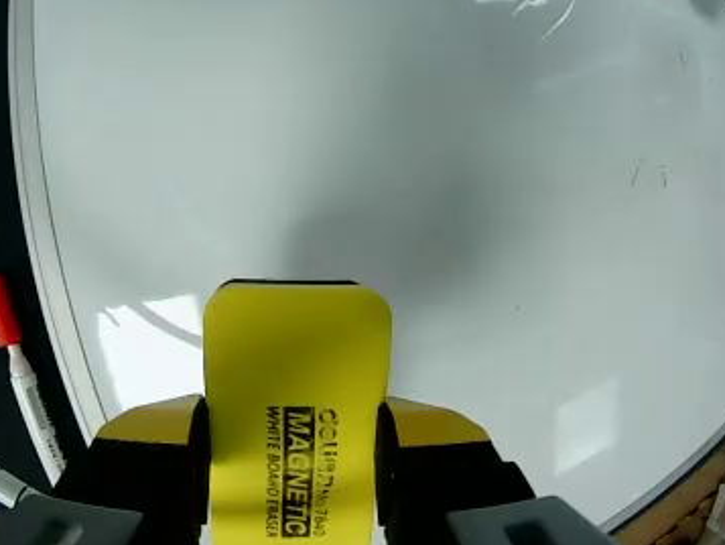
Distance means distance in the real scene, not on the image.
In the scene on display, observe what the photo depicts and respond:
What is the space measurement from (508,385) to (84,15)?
303 millimetres

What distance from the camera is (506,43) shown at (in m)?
0.204

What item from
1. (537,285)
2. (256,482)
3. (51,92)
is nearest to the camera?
(256,482)

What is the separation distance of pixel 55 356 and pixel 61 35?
0.171 m

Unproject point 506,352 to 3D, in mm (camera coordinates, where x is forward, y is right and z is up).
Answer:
(219, 78, -44)

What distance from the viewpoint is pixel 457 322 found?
21.1 centimetres

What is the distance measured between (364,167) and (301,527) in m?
0.151

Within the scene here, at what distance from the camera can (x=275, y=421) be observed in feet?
0.337

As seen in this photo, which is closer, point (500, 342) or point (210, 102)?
point (210, 102)

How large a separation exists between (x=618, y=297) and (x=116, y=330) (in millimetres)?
282

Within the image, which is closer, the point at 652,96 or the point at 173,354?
the point at 173,354

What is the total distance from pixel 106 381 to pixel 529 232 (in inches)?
8.98

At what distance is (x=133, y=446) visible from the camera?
0.074m

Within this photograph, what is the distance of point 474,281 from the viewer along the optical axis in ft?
0.692

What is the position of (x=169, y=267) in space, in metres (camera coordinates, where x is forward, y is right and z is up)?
(0.181, -0.087, 0.001)

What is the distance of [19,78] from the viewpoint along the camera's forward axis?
0.154m

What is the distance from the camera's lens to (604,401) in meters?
0.240

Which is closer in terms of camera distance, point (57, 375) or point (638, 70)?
point (57, 375)

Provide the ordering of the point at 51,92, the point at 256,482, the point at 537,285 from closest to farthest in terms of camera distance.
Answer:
the point at 256,482 → the point at 51,92 → the point at 537,285

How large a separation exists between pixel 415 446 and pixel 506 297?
5.90 inches

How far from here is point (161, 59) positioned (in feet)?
0.558

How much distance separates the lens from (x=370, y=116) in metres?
0.193

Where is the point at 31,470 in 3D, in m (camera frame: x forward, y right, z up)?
(0.179, -0.187, -0.129)
